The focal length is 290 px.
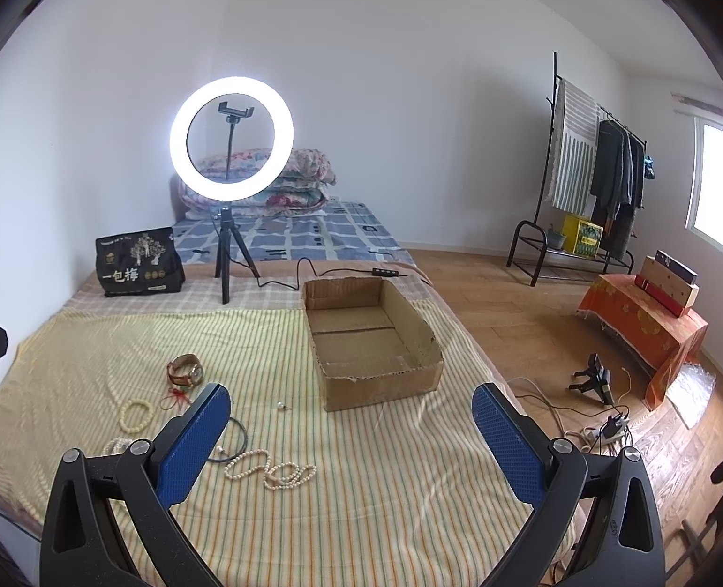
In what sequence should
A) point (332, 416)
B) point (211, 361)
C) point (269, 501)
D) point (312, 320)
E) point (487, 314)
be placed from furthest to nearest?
point (487, 314)
point (312, 320)
point (211, 361)
point (332, 416)
point (269, 501)

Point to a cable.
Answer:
(291, 286)

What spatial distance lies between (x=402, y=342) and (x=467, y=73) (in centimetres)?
193.1

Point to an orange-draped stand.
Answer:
[648, 328]

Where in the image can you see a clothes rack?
(587,178)

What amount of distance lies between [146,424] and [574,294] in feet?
7.428

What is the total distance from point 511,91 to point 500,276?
4.537 feet

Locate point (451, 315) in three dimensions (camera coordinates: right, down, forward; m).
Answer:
(0.202, 0.047, 0.625)

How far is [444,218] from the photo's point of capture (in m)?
1.940

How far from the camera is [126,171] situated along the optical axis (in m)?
0.691

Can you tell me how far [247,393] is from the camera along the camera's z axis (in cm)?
35.6

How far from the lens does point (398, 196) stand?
182.4cm

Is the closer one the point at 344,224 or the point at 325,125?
the point at 344,224

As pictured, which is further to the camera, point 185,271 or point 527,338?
point 527,338

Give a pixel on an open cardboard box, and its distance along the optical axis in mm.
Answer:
[372, 337], 492 mm

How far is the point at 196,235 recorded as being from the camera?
38.93 inches

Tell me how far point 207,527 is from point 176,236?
1112 millimetres

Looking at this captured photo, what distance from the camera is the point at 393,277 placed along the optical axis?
73.9 centimetres

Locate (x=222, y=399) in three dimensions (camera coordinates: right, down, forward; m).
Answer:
(-0.052, 0.039, 0.094)

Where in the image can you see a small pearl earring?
(281, 405)

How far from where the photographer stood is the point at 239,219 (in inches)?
47.19

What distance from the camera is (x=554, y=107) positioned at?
128.1cm
